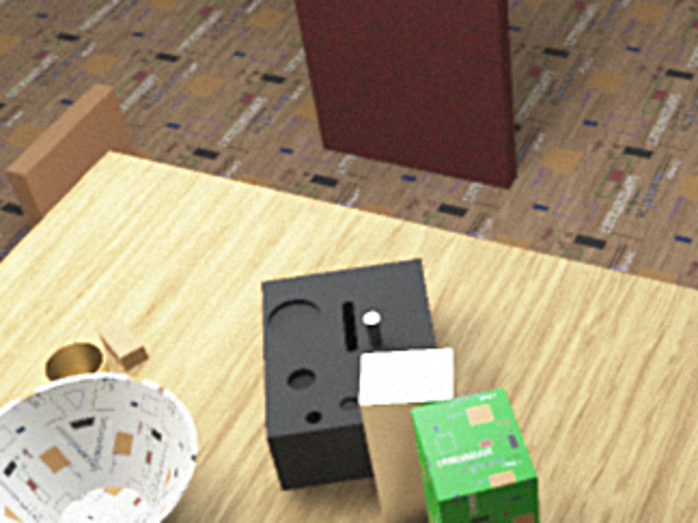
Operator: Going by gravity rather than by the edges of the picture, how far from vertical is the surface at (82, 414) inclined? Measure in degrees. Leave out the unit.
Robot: 33
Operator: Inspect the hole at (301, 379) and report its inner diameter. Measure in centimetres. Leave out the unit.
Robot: 2.7
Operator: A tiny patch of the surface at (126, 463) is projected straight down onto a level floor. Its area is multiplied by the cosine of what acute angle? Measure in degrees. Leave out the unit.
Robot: 55
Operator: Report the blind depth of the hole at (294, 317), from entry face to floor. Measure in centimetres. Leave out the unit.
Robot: 0.7
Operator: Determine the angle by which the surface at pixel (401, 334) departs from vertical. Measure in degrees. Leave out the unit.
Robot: 90
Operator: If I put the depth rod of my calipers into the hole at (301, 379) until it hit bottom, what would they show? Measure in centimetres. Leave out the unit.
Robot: 1.1
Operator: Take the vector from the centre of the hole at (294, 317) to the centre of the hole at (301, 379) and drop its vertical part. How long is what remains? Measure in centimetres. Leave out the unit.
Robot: 8.2
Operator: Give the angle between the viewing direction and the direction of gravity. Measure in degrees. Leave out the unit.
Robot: 48
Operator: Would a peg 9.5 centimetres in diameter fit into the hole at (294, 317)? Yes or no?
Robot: no
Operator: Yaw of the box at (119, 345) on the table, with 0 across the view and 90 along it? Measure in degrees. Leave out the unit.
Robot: 55
